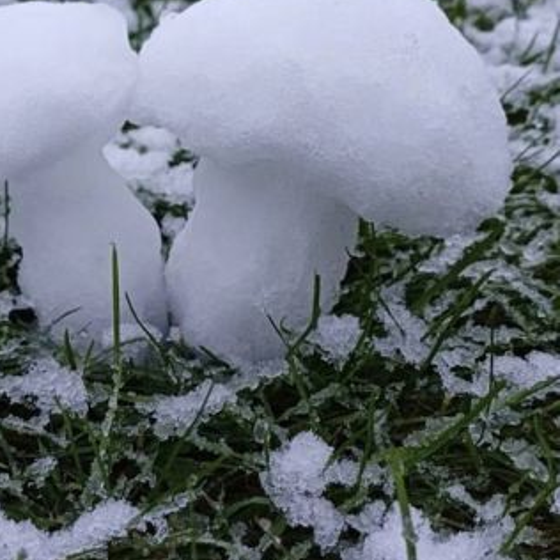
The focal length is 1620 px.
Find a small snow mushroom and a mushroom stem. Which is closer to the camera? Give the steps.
Small snow mushroom: at (312, 137), depth ≈ 44.8 cm
Mushroom stem: at (256, 259), depth ≈ 50.2 cm
Compare the depths: 44.8 < 50.2
Answer: small snow mushroom
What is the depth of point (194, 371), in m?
0.51
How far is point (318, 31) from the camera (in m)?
0.45
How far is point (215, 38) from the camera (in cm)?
45.8
